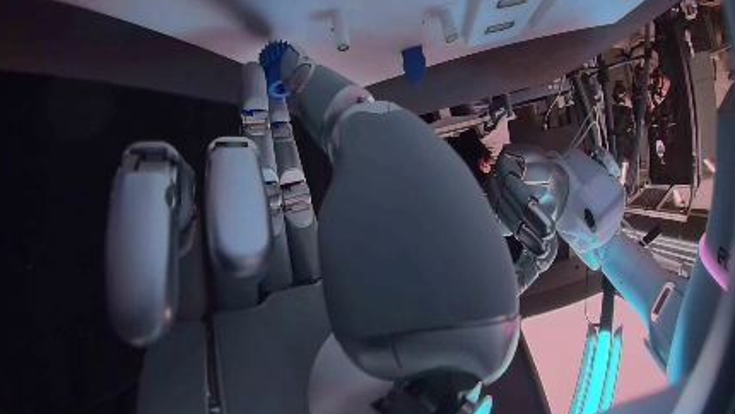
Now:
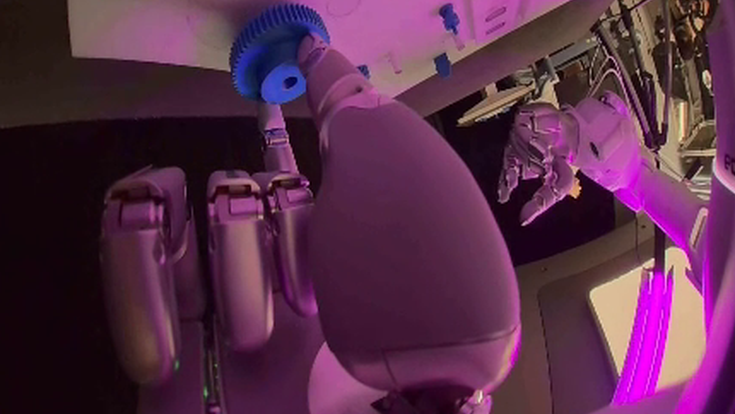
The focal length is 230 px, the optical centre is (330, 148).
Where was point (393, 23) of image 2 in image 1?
out of view
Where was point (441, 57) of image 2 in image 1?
[414, 51]
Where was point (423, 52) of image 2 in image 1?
[389, 31]
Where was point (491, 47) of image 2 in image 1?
[475, 59]
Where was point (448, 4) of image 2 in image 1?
out of view
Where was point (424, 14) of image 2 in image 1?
out of view
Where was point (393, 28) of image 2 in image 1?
out of view
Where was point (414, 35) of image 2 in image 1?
out of view
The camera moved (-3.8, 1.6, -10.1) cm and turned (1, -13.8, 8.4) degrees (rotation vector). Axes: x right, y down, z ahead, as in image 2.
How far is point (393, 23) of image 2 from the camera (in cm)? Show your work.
Same point in image 1: out of view, so can't triangulate
Estimated depth: about 17.5 cm
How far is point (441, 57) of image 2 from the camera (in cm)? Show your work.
Same point in image 1: (414, 51)
Lens distortion: too large to triangulate
Estimated depth: about 26.5 cm
